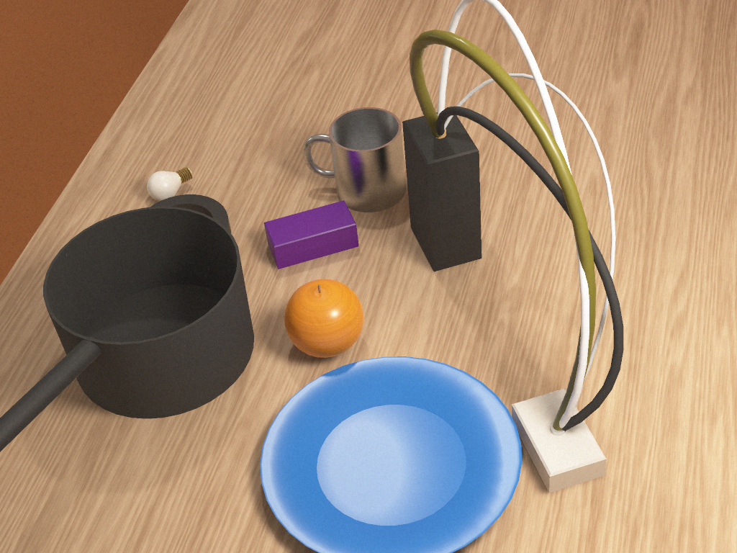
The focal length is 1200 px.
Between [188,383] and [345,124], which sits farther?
[345,124]

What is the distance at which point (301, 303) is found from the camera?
122.6 centimetres

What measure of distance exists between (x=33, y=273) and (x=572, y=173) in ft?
2.126

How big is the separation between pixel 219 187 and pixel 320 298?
32.3 centimetres

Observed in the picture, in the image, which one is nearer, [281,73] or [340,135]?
[340,135]

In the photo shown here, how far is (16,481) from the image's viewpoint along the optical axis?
3.884 ft

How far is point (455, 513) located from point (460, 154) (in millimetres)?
371

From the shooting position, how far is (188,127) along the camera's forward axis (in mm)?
1581

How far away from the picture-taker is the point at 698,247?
1.339 meters

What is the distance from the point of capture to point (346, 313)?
122.3 cm

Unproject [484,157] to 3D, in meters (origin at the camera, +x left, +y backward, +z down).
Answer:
(-0.143, -1.484, -0.147)

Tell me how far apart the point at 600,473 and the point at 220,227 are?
45.9 cm

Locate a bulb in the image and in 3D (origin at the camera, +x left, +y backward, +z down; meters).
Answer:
(167, 183), at (0.242, -1.451, -0.112)

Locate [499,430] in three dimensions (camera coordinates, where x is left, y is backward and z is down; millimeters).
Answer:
(-126, -1161, 148)

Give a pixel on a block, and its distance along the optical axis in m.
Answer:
(311, 234), 1.355 m

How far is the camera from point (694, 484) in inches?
43.88

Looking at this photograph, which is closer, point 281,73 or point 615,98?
point 615,98

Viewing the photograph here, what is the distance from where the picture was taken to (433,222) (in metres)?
1.294

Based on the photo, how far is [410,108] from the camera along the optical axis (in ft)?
5.150
